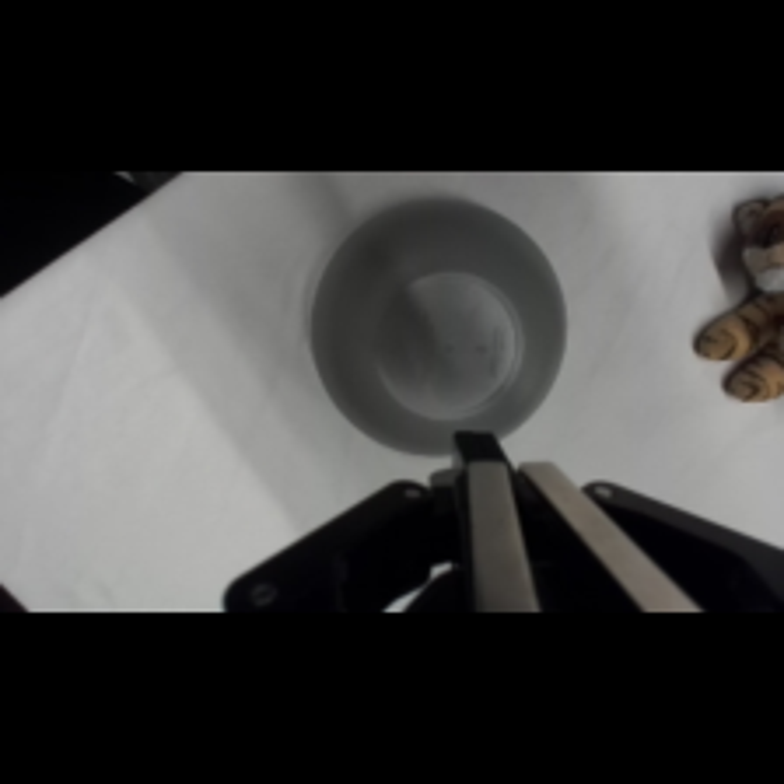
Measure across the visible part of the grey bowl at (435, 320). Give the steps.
Actual size ≈ 15.8 cm
Opposite edges: (316, 363), (559, 287)
Apparent size = √((559 − 316)² + (363 − 287)²) = 255 px
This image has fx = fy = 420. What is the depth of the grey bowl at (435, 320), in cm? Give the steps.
Depth = focal length × actual size ÷ apparent size = 420 × 15.8 ÷ 255 = 26.0 cm
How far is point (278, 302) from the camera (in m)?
0.29
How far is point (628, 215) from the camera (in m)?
0.28
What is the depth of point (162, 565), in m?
0.34
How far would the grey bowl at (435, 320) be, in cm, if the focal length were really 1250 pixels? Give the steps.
Depth = focal length × actual size ÷ apparent size = 1250 × 15.8 ÷ 255 = 77.5 cm
